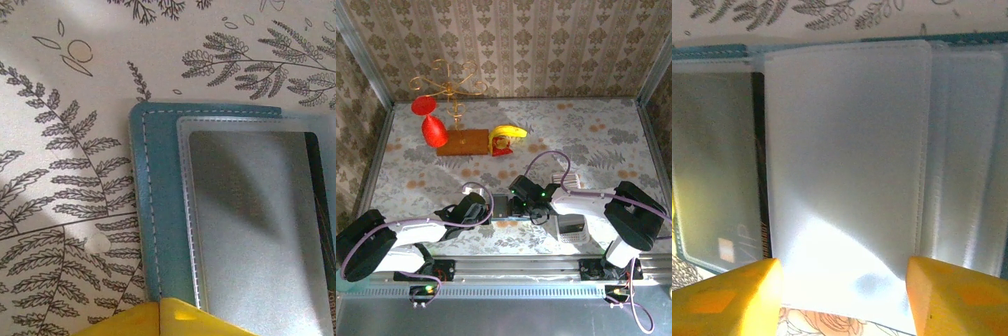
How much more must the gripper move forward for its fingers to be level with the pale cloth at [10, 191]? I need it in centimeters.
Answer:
approximately 0.8 cm
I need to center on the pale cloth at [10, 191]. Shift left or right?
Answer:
left
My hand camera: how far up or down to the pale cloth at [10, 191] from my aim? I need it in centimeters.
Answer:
3.7 cm up
